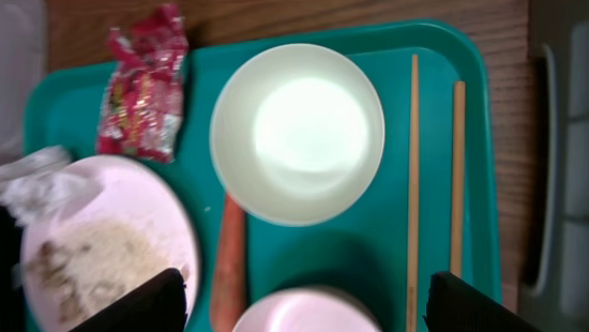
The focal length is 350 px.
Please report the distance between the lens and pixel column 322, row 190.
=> 26.1 cm
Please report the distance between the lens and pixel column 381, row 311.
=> 26.0 cm
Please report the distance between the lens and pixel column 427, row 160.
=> 25.2 cm
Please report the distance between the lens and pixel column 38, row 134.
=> 35.0 cm
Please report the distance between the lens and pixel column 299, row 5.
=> 28.5 cm
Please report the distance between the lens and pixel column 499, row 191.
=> 23.9 cm
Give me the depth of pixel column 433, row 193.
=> 25.1 cm
